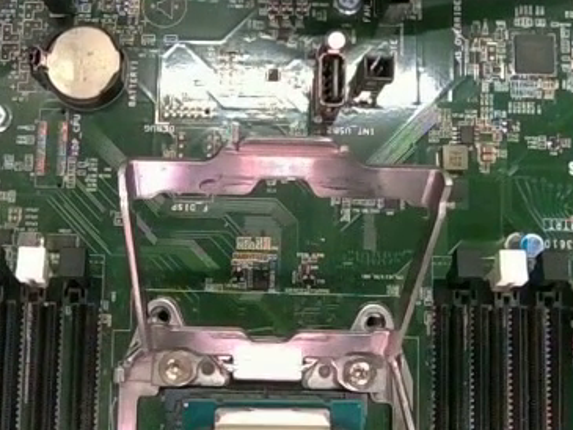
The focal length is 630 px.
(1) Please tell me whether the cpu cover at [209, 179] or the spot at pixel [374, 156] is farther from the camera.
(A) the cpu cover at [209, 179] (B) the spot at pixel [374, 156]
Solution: B
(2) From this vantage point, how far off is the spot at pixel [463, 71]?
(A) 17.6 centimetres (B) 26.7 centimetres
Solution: A
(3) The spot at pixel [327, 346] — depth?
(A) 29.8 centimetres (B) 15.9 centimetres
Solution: B
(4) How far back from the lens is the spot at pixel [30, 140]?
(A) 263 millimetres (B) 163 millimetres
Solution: B
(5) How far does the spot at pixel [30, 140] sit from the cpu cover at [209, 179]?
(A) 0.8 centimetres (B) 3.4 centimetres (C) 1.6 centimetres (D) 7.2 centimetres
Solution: D
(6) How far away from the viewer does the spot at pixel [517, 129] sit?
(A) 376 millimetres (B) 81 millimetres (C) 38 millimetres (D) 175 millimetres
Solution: D
